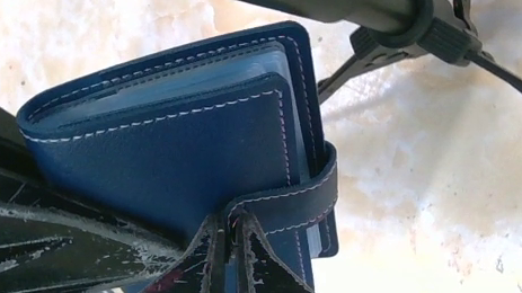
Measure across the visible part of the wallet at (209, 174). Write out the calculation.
Real span ≈ 7.0 cm
Opposite edges: (94, 202), (332, 145)
Span in the image = sqrt((332 - 94)^2 + (202 - 145)^2) = 245 px
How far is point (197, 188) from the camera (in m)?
0.135
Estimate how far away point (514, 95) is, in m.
0.204
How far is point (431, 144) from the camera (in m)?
0.228
